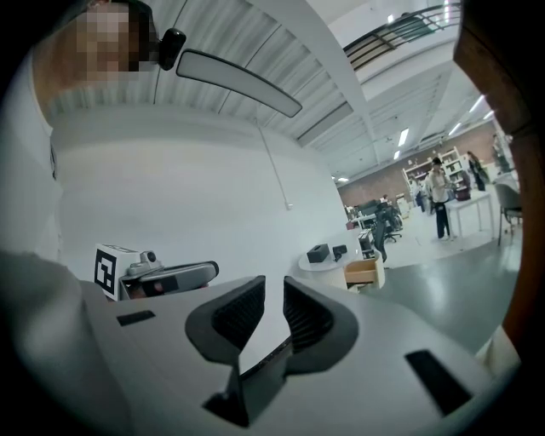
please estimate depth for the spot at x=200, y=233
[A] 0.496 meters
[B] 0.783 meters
B
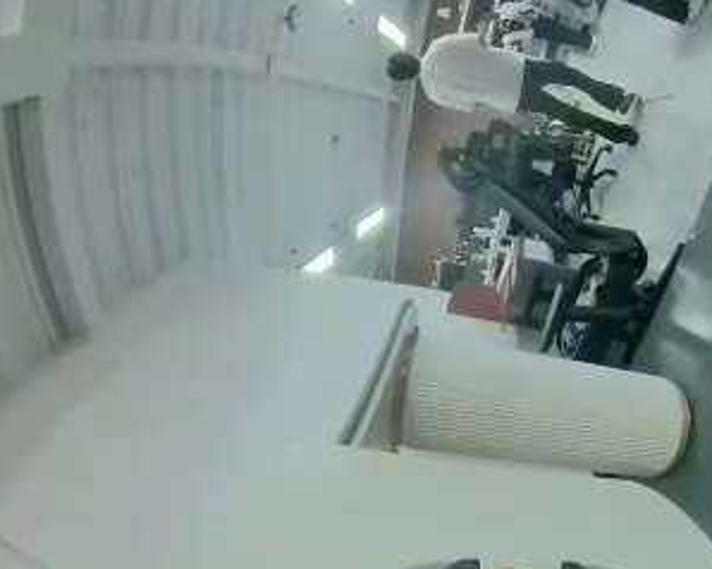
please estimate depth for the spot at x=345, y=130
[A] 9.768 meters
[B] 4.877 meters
B
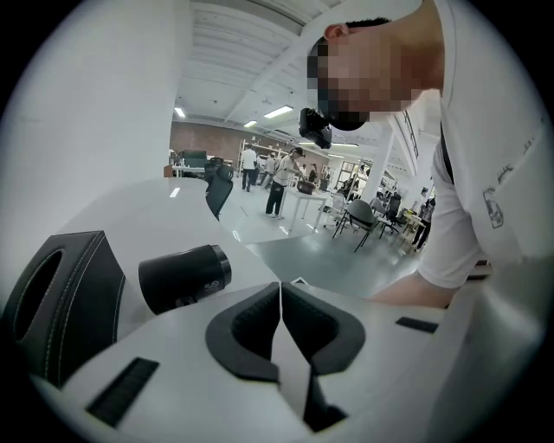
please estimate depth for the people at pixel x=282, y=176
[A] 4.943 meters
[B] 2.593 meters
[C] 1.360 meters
B
